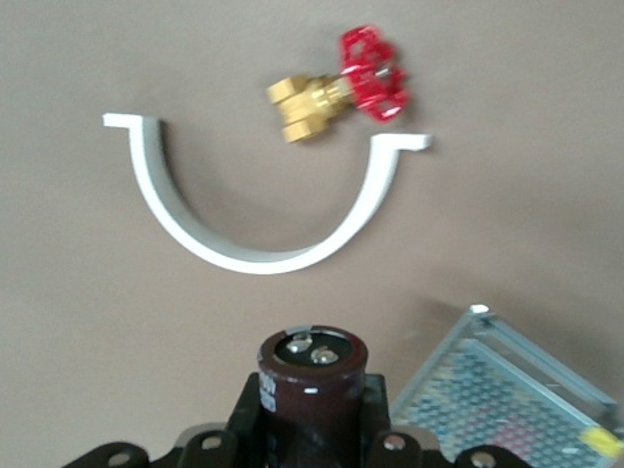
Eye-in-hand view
Q1. What is the depth value of the white curved bracket near (259, 261), in cm? Digits only.
A1. 32.0

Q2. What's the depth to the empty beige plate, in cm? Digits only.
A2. no empty beige plate in this image

Q3. Find the capacitor and give the pixel.
A3. (312, 415)

